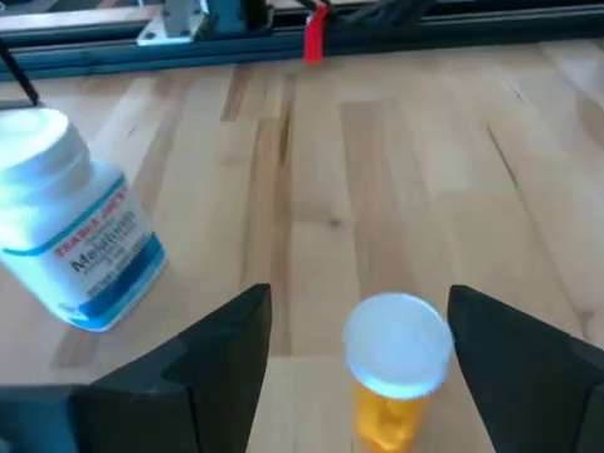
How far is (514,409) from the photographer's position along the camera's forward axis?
74 millimetres

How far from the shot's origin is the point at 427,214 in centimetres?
21.1

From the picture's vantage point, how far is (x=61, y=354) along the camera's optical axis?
0.176 meters

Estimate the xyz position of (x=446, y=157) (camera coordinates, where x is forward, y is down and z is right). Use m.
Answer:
(0.242, -0.041, 0.087)

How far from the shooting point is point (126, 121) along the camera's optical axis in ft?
1.007

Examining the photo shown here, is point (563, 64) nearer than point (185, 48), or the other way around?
point (563, 64)

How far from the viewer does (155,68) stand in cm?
36.2

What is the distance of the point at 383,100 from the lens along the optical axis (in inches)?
11.60

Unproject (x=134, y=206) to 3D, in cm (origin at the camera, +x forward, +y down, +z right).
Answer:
(17.5, -0.8, -7.0)

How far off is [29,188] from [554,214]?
8.95 inches

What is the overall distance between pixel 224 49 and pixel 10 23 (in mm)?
258

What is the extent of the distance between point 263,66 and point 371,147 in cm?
15.1

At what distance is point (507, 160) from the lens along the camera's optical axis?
23.5cm

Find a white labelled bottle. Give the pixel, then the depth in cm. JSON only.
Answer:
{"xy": [50, 214], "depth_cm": 14.3}

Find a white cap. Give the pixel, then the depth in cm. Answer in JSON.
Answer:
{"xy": [394, 366], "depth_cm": 9.2}

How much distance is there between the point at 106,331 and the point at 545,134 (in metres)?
0.270

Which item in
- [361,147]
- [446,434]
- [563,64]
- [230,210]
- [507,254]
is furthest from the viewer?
[563,64]

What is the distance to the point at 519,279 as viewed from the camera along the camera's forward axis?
17.7 cm
